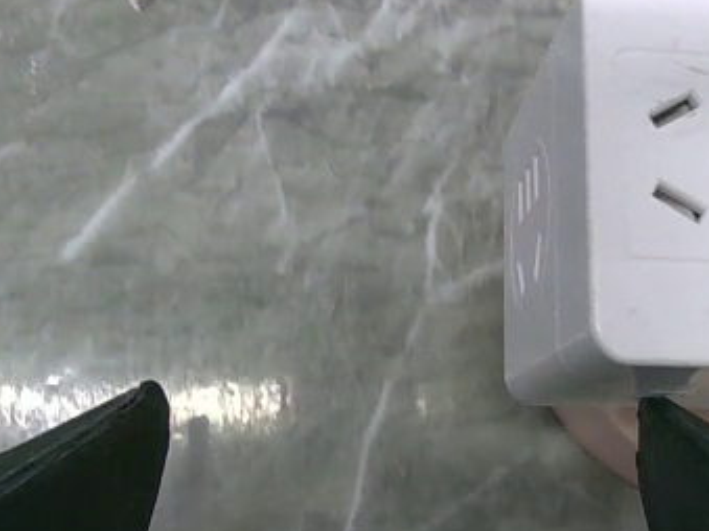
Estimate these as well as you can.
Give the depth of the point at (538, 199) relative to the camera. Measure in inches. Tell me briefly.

About 5.4 inches.

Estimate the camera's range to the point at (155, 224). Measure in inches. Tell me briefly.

Close to 7.7 inches.

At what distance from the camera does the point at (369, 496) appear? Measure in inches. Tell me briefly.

7.1 inches, roughly.

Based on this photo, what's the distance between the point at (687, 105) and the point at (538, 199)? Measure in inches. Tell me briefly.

About 1.2 inches.

